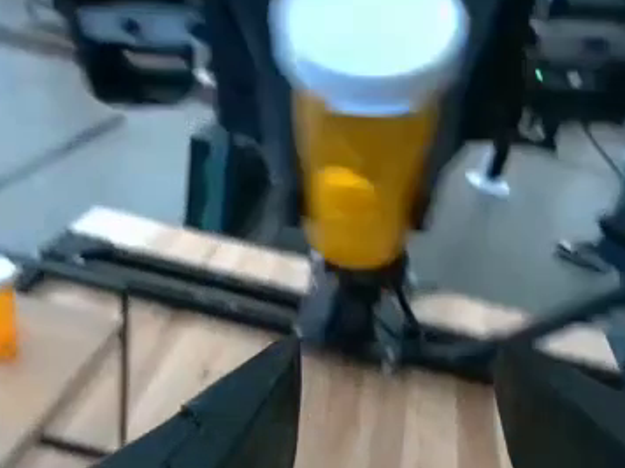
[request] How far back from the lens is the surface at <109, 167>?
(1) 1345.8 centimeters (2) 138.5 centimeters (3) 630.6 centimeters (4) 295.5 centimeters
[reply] 4
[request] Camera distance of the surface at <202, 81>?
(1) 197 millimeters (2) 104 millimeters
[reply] 1
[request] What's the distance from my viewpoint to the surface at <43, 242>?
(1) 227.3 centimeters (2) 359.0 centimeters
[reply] 1
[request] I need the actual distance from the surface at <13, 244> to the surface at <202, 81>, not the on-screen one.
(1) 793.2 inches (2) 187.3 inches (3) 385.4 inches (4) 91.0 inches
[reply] 4
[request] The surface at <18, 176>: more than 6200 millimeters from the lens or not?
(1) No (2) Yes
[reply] 1
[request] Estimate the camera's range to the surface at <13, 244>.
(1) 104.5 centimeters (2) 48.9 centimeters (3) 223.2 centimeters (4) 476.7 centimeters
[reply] 3
